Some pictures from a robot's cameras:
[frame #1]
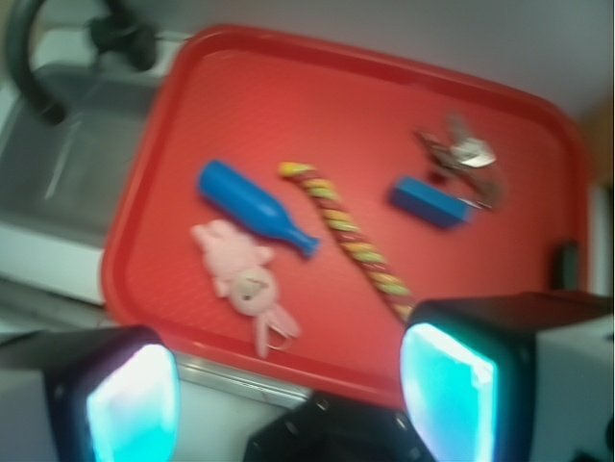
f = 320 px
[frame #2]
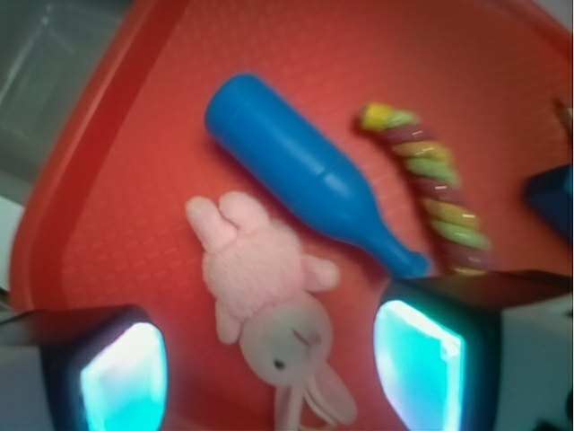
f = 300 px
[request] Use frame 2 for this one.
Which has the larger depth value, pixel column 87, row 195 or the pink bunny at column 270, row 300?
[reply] Pixel column 87, row 195 is the more distant one.
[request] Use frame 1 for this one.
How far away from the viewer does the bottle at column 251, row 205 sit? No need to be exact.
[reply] That's 24 cm.
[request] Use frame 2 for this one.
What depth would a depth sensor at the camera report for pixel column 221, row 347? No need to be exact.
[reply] Estimated at 13 cm.
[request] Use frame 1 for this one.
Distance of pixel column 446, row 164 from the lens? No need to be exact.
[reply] It's roughly 28 cm from the lens.
